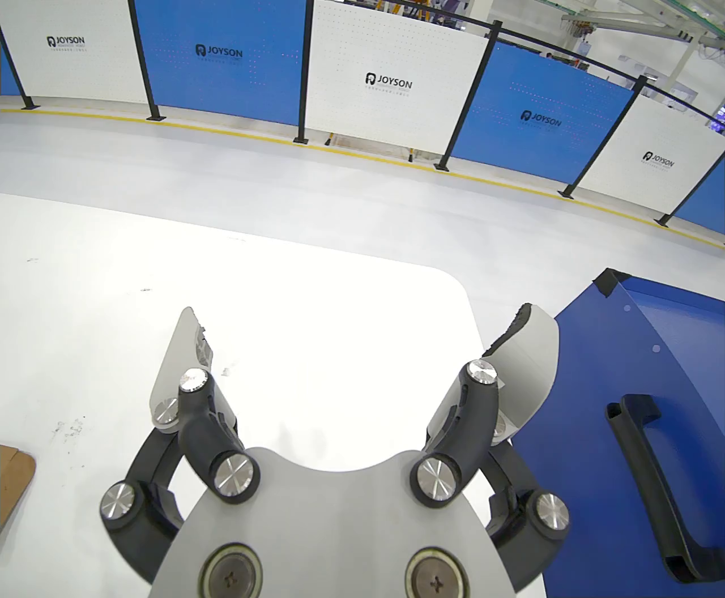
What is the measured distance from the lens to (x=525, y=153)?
97.52 inches

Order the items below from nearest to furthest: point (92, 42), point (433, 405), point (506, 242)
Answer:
1. point (433, 405)
2. point (506, 242)
3. point (92, 42)

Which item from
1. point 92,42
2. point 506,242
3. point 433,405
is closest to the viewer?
point 433,405

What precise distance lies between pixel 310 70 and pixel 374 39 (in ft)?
1.880

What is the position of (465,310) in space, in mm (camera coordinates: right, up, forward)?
(176, -15, 384)

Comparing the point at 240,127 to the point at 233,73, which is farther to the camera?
the point at 240,127

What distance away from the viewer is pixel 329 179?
2118 millimetres

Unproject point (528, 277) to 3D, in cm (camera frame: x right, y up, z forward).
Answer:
(115.5, 14.0, 161.6)

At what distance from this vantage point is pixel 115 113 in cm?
250.1

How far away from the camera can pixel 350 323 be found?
0.345 metres

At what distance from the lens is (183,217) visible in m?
1.564

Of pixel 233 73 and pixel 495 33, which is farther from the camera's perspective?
pixel 233 73

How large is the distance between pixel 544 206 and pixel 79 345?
315.8cm

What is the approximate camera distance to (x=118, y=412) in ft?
0.805

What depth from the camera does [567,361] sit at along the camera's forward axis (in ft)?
0.988

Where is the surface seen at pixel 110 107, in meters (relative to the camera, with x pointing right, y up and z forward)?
(-2.180, 1.857, 2.497)

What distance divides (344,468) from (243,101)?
3.038 metres

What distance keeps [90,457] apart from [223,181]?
2.006 metres

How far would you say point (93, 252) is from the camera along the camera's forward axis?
37.0 cm

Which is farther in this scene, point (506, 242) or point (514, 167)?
point (514, 167)

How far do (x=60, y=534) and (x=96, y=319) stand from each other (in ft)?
0.664

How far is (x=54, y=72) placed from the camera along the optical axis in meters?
2.208

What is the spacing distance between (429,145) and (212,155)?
6.359 ft
